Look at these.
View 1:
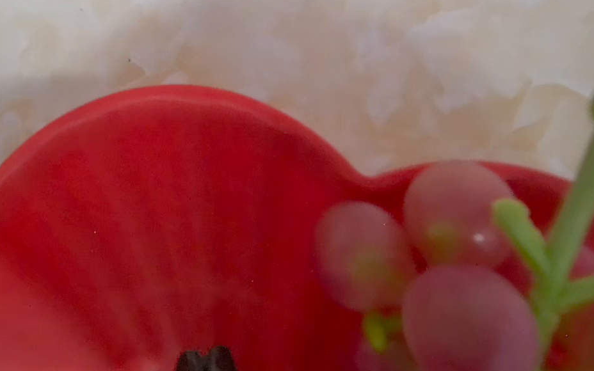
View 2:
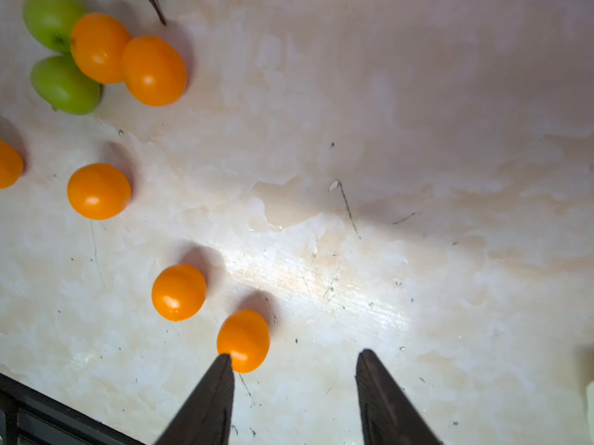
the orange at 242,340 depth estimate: 0.165 m.
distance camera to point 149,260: 0.198 m.
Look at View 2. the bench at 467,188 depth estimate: 0.145 m.
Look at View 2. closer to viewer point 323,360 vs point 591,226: Point 591,226.
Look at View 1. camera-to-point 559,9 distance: 0.153 m.
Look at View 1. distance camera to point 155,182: 0.098 m.
